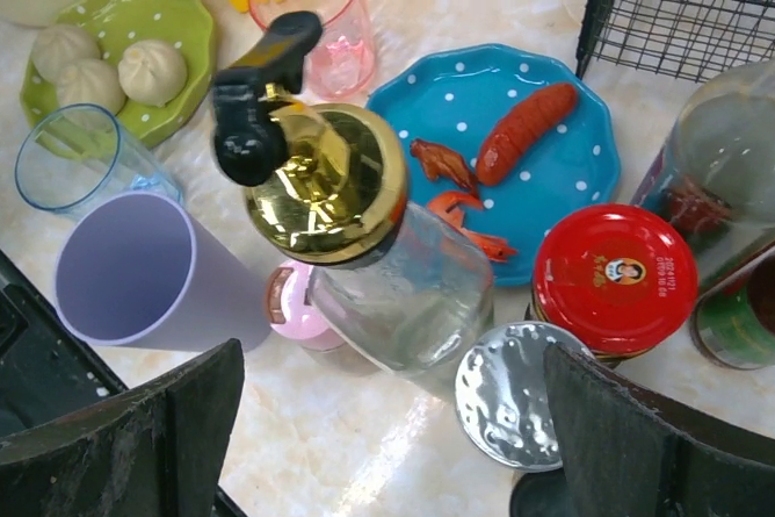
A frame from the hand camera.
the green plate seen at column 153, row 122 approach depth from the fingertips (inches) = 12.4
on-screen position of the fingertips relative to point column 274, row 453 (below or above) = above
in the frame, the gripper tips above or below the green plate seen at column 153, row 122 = below
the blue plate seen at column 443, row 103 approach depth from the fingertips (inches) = 11.1
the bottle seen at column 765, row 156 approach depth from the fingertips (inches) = 2.5
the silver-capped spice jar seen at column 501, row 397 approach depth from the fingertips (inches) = 0.4
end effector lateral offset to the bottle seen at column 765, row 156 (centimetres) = 13.0 right
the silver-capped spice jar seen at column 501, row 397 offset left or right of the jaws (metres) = 0.041 right
